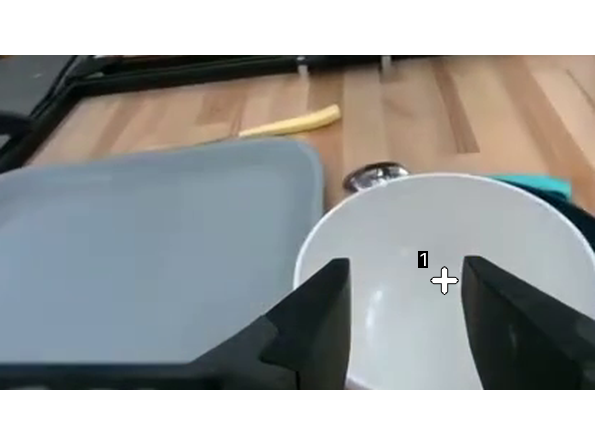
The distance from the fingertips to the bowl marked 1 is 19.5 cm.
